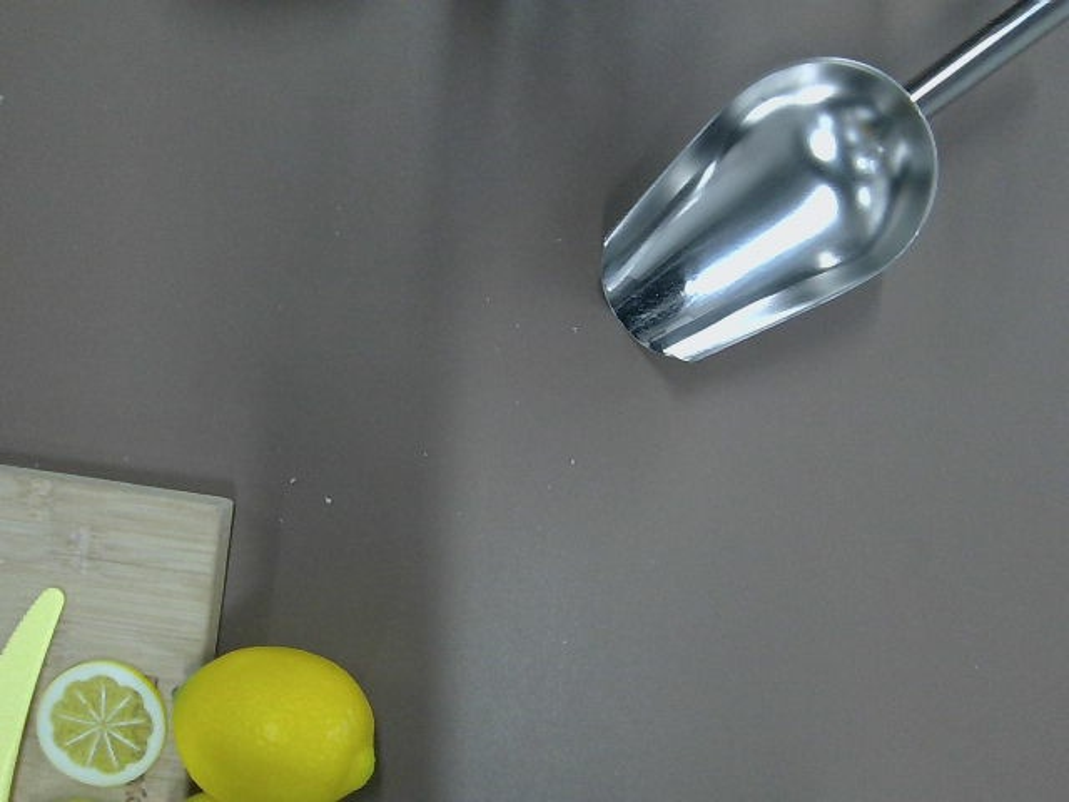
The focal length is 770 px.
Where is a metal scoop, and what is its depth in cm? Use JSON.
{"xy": [770, 209], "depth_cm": 34.3}
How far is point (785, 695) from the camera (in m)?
0.37
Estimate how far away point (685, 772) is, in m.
0.37
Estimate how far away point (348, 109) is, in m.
0.36
